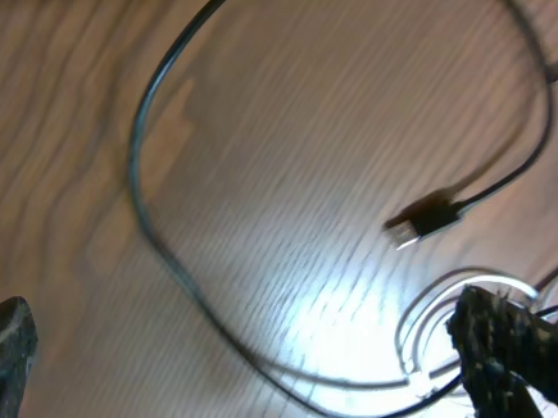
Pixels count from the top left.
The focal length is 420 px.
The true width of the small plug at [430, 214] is 2.1 centimetres.
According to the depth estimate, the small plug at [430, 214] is 24.5 centimetres from the camera.
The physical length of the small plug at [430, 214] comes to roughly 4.2 centimetres.
